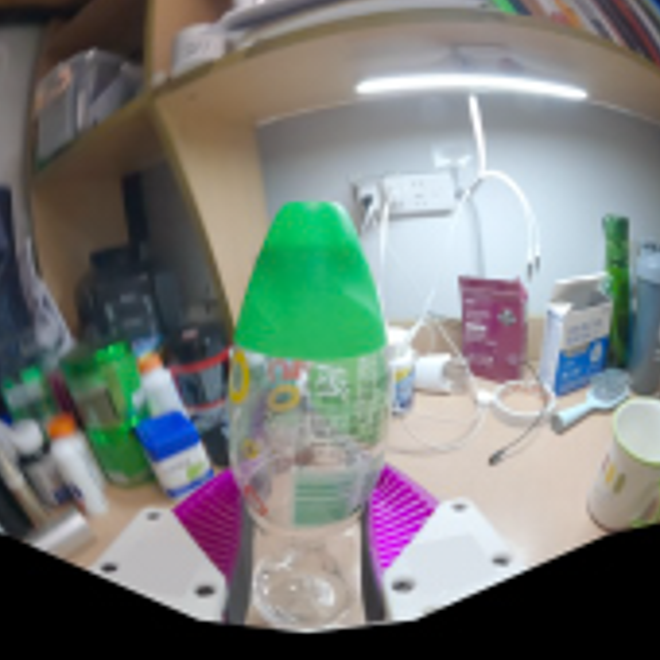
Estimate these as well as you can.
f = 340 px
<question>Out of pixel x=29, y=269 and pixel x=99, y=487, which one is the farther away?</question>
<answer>pixel x=29, y=269</answer>
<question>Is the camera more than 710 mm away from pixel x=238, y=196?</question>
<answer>No</answer>
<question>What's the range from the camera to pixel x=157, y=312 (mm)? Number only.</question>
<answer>520</answer>
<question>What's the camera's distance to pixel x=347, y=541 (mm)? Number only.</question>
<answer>244</answer>
